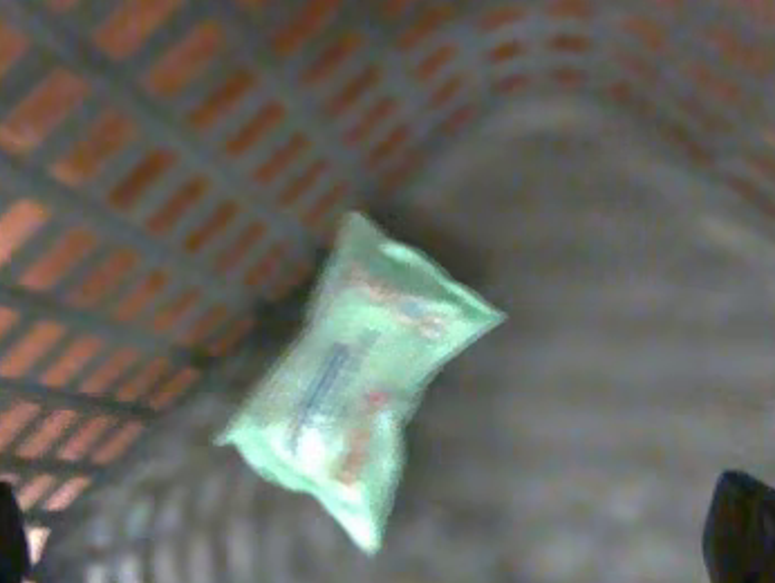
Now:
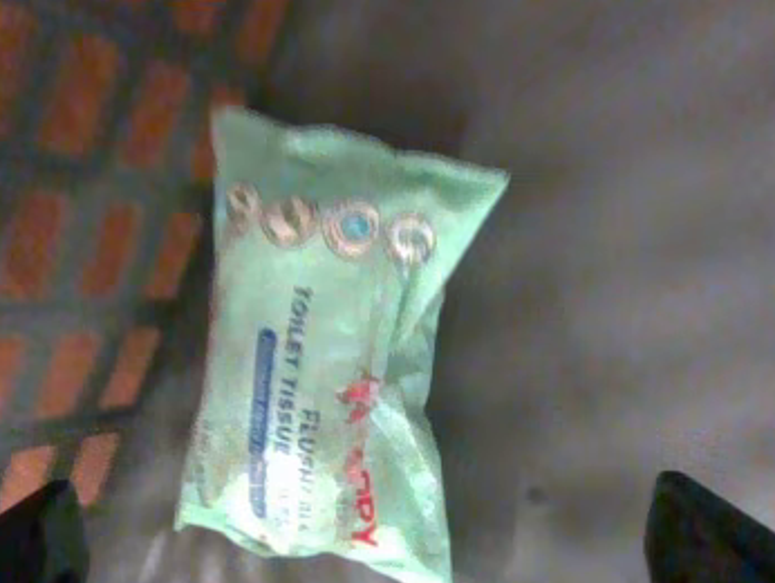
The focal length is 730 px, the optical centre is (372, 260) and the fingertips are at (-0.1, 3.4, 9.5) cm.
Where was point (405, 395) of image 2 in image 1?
[399, 412]
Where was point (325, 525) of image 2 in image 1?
[325, 467]
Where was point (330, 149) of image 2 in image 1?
[408, 259]
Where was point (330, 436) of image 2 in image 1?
[351, 416]
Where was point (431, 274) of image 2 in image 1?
[440, 352]
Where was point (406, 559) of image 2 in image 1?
[362, 507]
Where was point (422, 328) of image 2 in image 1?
[423, 379]
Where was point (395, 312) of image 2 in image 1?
[412, 364]
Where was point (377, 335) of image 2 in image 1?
[399, 372]
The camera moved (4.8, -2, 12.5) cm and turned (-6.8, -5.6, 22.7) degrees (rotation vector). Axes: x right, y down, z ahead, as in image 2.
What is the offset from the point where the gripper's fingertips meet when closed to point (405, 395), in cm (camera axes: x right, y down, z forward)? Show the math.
Same point in image 1: (399, 412)
Lens distortion: small
Without the rotation = (399, 412) rotated by (6.8, 5.6, -22.7) degrees = (508, 291)
Parallax in y = 291 - 395 = -104 px
Pixels from centre = 291 - 260 = 31 px
Depth = (focal length * move down - pixels from centre * move ahead) / parallax = (730 * (-2) - 31 * 12.5) / (-104) = (-1460 - 387.5) / (-104) = -1847.5 / (-104) = 17.8 cm
Right of the camera = (x - centre x) * depth / focal length = (405 - 372) * 17.8 / 730 = 0.8 cm
Down from the camera = (y - centre y) * depth / focal length = (395 - 260) * 17.8 / 730 = 3.3 cm
From the fingertips = (right, down, depth) - fingertips = (0.8, 3.3, 17.8) - (-0.1, 3.4, 9.5) = (0.9, -0.1, 8.3) cm
Between the fingers? no
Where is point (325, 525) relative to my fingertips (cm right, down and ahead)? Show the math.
Same point in image 1: (325, 467)
Lens distortion: small
Without the rotation = (325, 467) rotated by (6.8, 5.6, -22.7) degrees = (460, 367)
Parallax in y = 367 - 525 = -158 px
Pixels from centre = 367 - 260 = 107 px
Depth = (focal length * move down - pixels from centre * move ahead) / parallax = (730 * (-2) - 107 * 12.5) / (-158) = (-1460 - 1337.5) / (-158) = -2797.5 / (-158) = 17.7 cm
Right of the camera = (x - centre x) * depth / focal length = (325 - 372) * 17.7 / 730 = -1.1 cm
Down from the camera = (y - centre y) * depth / focal length = (525 - 260) * 17.7 / 730 = 6.4 cm
From the fingertips = (right, down, depth) - fingertips = (-1.1, 6.4, 17.7) - (-0.1, 3.4, 9.5) = (-1.0, 3.0, 8.2) cm
Between the fingers? no
